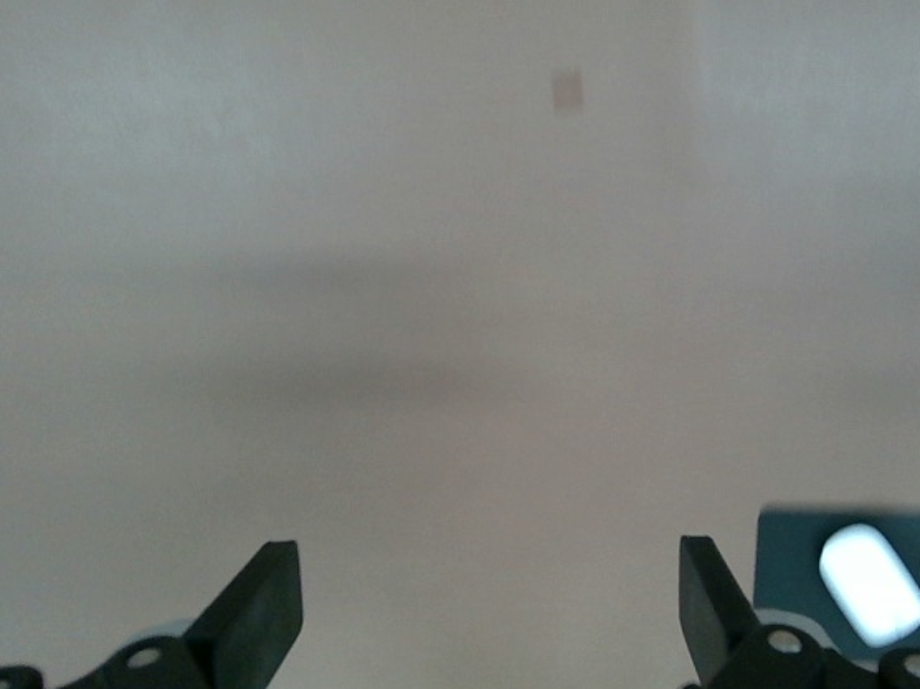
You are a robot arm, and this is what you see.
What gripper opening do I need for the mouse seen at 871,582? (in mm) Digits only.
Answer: 65
